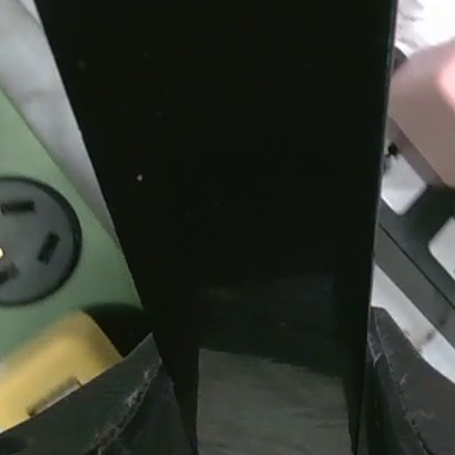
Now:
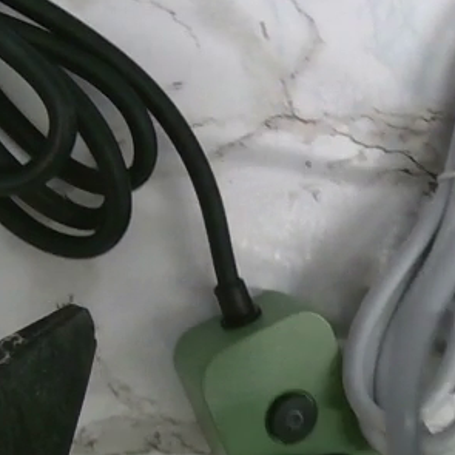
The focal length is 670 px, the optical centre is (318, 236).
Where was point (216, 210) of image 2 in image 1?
out of view
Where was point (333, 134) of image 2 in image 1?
out of view
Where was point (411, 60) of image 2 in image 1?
out of view
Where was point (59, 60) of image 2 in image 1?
out of view
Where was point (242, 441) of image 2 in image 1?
out of view
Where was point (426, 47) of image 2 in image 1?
out of view
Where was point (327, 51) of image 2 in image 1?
out of view
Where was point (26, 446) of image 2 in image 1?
on the gripper
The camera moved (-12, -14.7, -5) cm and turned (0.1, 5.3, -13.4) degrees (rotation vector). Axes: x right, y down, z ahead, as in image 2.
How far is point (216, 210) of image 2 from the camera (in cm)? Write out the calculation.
In image 1: out of view, so can't triangulate
Depth ≈ 20.2 cm
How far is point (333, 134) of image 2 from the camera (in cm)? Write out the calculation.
In image 1: out of view, so can't triangulate
Depth ≈ 23.7 cm
